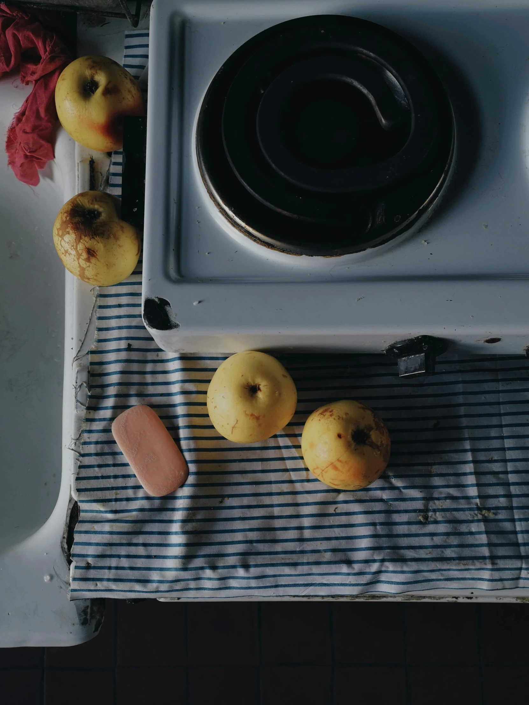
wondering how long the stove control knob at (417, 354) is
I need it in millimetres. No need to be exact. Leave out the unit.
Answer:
41
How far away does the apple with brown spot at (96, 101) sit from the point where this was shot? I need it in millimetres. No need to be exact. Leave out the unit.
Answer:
656
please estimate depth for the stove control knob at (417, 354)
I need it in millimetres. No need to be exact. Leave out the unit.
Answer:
569
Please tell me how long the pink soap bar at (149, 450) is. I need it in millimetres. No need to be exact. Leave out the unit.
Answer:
78
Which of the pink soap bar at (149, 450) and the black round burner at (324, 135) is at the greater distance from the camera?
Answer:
pink soap bar
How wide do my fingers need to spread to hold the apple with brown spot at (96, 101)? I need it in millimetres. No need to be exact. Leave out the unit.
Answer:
71
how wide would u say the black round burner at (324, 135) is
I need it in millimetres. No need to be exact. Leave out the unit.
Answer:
175
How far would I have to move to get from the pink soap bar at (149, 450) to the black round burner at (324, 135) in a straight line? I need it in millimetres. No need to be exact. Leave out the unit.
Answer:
295
